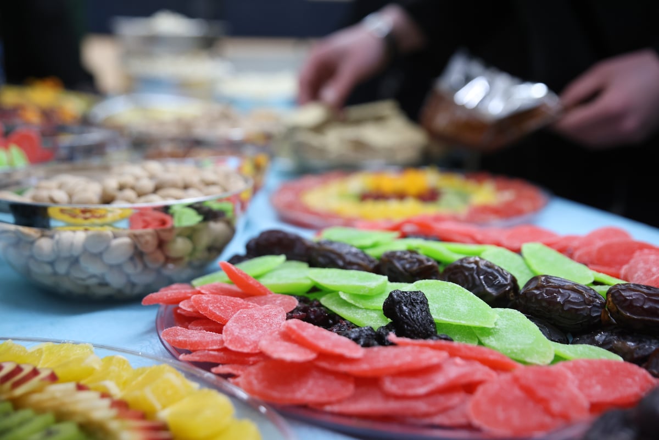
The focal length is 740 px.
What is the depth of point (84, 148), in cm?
64.7
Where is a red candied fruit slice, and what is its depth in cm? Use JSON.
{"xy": [392, 404], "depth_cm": 34.5}
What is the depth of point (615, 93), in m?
0.685
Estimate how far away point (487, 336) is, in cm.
38.4
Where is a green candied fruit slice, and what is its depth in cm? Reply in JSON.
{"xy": [245, 267], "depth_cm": 45.5}
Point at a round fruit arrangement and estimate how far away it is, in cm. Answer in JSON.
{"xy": [405, 197], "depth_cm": 72.7}
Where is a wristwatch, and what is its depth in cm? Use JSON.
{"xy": [381, 31], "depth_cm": 93.1}
